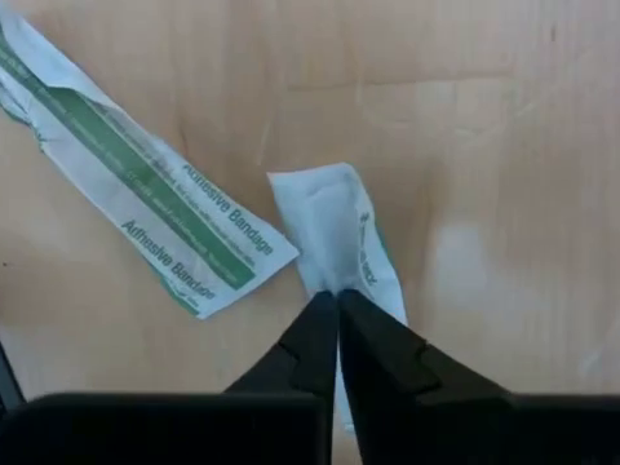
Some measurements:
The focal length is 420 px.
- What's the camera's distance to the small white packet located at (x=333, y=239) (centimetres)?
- 9.8 cm
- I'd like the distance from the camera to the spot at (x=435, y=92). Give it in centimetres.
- 8.5 cm
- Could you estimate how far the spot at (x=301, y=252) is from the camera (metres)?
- 0.100 m
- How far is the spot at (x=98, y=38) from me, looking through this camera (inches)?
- 3.3 in
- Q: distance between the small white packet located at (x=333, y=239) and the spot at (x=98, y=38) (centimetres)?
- 6.6 cm
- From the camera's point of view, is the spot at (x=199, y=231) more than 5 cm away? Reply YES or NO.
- YES
